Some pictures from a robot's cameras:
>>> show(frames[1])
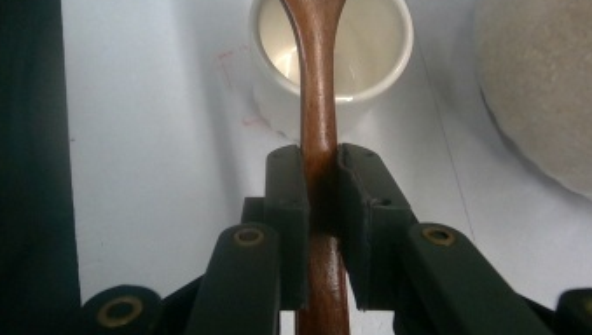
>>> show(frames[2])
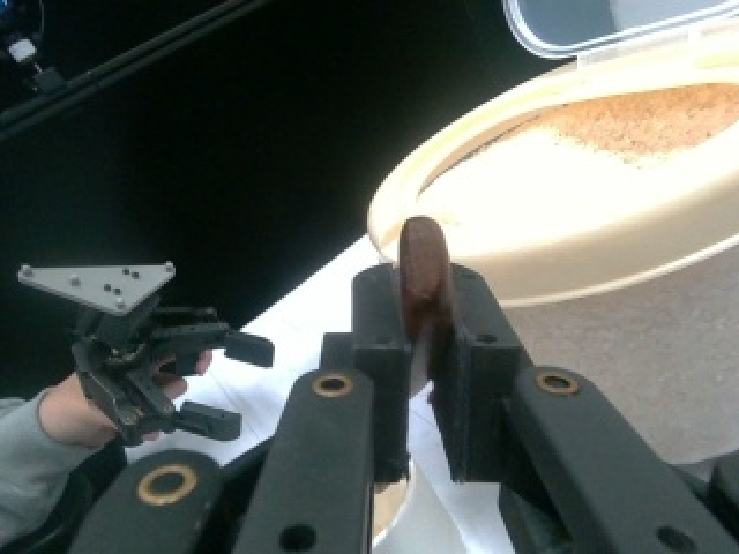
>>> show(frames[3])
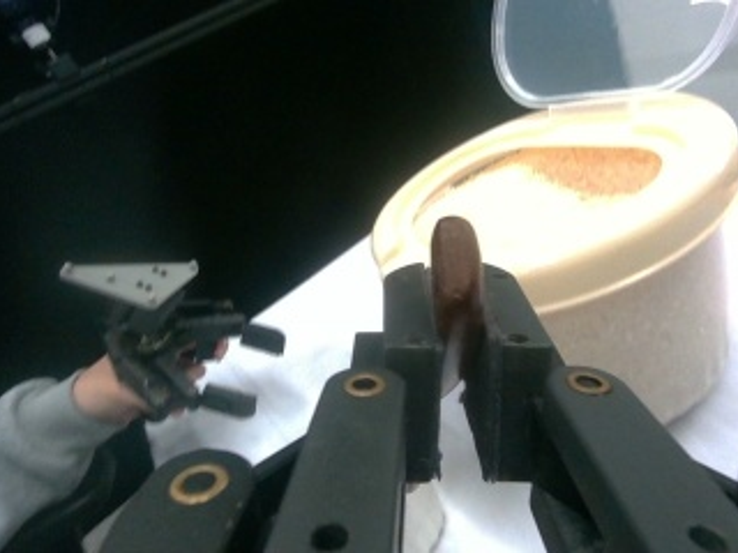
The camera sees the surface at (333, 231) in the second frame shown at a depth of 1.34 m.
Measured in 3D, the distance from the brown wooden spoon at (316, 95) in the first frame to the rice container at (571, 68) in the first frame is 0.11 m.
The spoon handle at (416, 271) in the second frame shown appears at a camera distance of 0.09 m.
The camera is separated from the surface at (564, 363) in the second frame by 0.19 m.
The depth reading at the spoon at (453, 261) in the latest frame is 0.09 m.
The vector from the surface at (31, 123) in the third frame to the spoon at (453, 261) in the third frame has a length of 1.19 m.
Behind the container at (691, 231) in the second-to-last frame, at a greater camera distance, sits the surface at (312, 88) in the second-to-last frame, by 1.09 m.
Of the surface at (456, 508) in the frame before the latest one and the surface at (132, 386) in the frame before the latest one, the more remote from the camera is the surface at (132, 386) in the frame before the latest one.
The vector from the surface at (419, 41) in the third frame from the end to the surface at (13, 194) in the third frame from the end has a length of 0.31 m.
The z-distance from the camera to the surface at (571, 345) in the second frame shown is 0.18 m.
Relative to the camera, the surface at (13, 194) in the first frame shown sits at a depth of 0.28 m.
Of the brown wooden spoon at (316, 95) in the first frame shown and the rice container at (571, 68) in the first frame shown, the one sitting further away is the rice container.
